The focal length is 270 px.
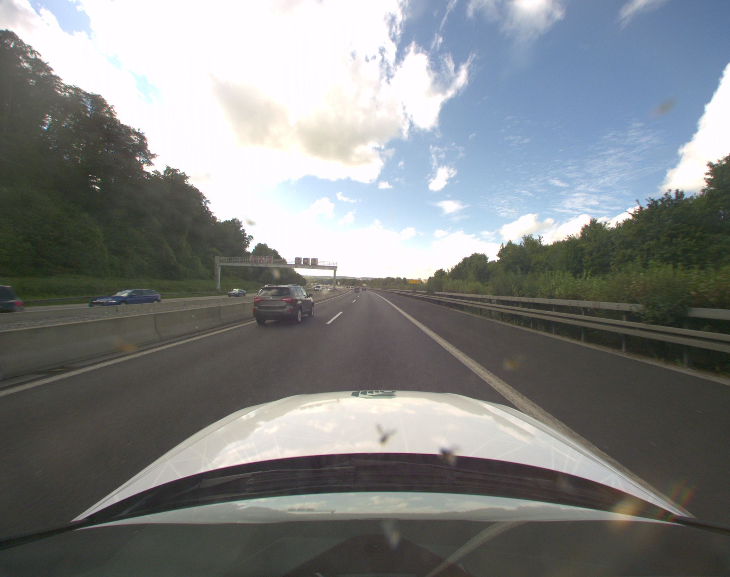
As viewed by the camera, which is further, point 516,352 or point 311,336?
point 311,336

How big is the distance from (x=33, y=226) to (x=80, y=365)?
52115 mm

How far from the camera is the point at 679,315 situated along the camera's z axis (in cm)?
558

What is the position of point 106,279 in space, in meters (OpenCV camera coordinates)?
(-42.58, -1.12, 44.02)

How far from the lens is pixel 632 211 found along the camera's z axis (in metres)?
30.3

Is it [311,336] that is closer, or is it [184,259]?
[311,336]

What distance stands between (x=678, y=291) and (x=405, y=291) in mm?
44600

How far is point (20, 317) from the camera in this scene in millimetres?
7154

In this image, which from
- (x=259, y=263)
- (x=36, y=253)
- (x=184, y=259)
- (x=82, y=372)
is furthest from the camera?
(x=184, y=259)

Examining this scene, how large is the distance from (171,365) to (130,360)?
4.70ft

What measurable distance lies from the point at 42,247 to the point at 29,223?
3.46 metres

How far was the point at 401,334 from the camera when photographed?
9.11 meters

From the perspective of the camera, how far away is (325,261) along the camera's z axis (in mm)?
64230

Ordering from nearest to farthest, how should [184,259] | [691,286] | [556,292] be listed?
[691,286] < [556,292] < [184,259]

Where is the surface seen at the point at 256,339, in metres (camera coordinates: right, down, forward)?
(-3.48, 1.59, 8.40)

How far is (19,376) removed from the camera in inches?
197

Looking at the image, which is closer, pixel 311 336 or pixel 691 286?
pixel 691 286

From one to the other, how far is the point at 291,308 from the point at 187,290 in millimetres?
54357

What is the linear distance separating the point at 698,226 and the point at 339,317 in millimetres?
38622

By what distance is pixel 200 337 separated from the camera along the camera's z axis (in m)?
8.85

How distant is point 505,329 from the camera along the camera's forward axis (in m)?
9.73

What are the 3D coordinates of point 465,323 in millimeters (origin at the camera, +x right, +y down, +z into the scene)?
(4038, 1531, 11545)

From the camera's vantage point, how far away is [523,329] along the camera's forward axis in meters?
10.2
